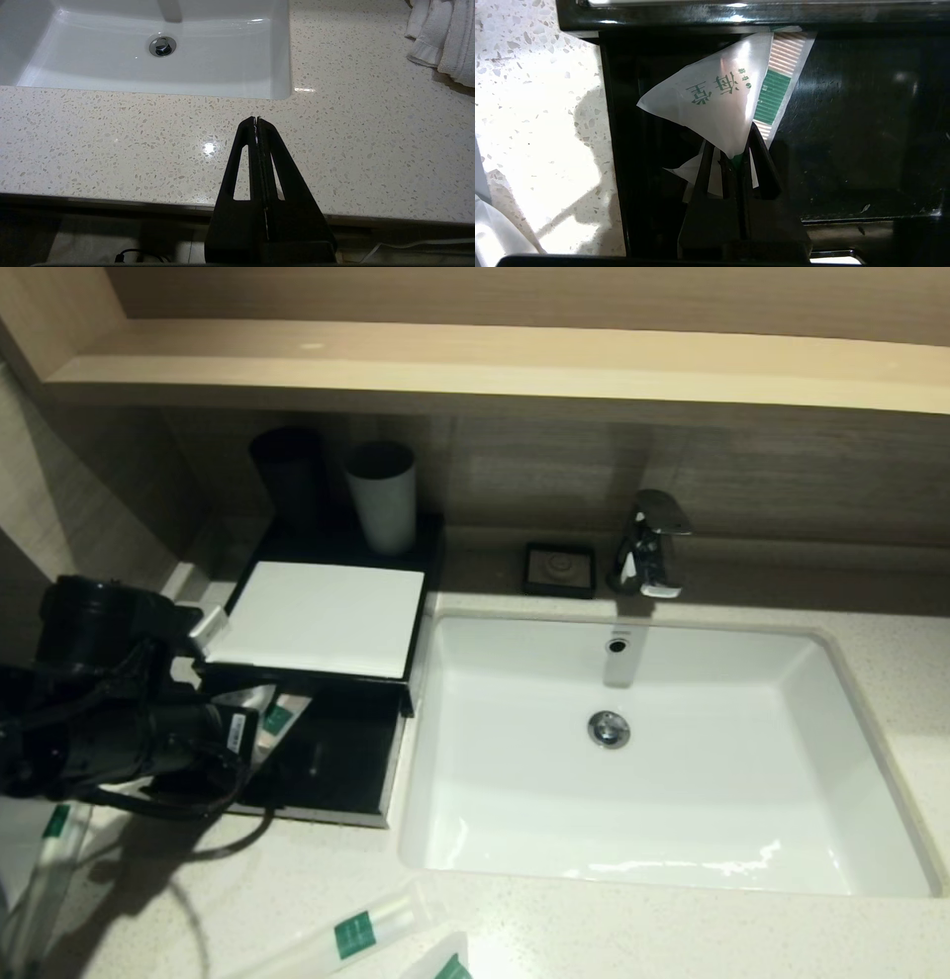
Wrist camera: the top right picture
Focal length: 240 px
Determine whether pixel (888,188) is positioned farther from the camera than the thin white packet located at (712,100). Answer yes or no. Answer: yes
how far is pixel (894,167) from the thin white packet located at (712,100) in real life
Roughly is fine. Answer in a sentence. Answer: The thin white packet located at (712,100) and pixel (894,167) sit about 13 cm from each other.
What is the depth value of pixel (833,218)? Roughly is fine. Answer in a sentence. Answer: The estimated depth of pixel (833,218) from the camera is 16 cm.
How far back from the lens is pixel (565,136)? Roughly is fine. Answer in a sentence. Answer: The depth of pixel (565,136) is 15 cm.
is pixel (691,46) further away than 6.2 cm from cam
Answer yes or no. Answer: yes
